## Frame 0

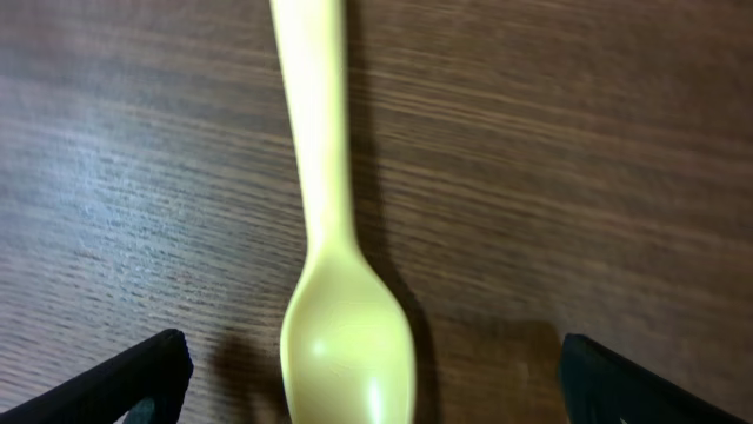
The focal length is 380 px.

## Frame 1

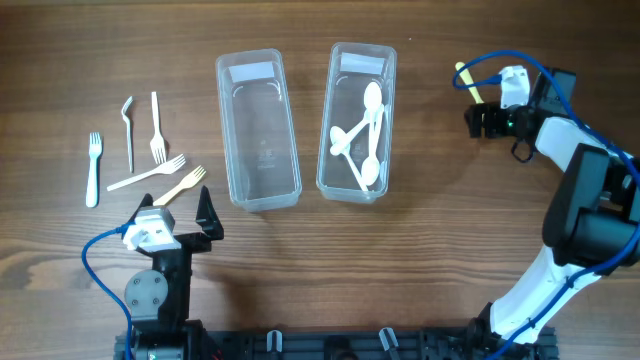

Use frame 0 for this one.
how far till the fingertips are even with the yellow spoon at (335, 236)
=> 2.0 cm
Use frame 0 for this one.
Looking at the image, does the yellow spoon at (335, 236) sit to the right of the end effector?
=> no
